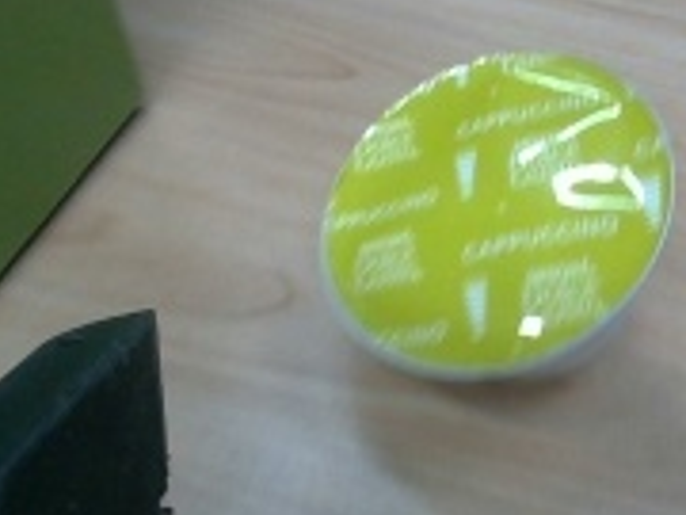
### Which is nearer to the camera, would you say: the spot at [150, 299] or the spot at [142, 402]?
the spot at [142, 402]

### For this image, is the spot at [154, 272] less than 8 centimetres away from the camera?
no

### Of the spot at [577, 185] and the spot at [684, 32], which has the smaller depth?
the spot at [577, 185]

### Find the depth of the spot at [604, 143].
11.6 centimetres

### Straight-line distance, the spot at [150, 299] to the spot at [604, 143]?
8.7 centimetres

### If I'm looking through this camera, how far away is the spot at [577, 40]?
20.1 centimetres

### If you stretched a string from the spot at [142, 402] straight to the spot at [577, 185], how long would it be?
6.5 centimetres

